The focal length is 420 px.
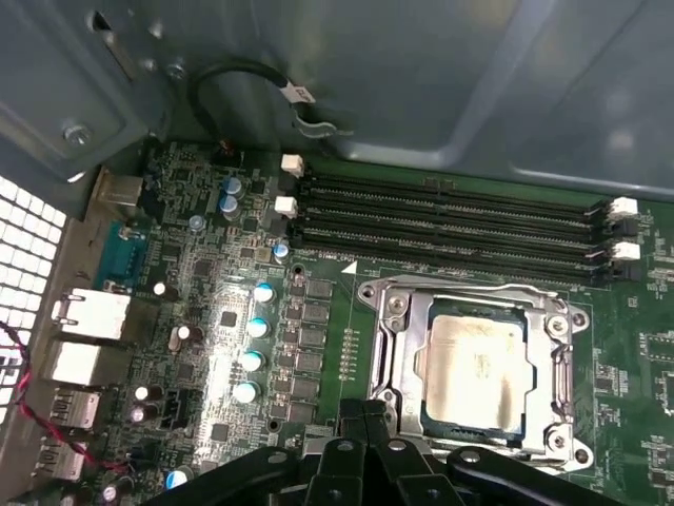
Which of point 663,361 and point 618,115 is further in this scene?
point 663,361

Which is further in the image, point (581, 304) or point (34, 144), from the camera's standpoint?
point (581, 304)

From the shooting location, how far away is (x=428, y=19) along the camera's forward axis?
12.3 centimetres

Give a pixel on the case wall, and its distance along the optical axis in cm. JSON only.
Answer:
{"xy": [421, 74], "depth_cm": 14.6}

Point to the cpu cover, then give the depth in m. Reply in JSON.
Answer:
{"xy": [405, 317], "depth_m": 0.180}

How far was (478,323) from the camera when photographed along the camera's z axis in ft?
0.57

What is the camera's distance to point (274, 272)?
0.615 ft

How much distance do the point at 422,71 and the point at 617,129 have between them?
0.08 meters

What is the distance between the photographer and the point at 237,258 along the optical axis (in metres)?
0.19

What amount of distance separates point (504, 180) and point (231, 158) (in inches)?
5.20

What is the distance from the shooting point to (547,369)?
0.565 feet

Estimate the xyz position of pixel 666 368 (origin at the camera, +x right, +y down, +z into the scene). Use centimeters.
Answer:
(14.4, 4.8, 18.0)

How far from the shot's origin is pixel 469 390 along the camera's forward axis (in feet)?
0.55

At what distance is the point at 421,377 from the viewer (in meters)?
0.17

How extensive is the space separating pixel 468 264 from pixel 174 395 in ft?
0.45

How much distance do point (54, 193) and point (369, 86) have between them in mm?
120

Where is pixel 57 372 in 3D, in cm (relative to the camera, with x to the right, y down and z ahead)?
(-10.0, 4.1, 14.9)

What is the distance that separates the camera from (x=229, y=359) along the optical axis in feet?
0.58

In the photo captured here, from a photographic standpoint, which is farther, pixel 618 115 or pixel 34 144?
pixel 618 115
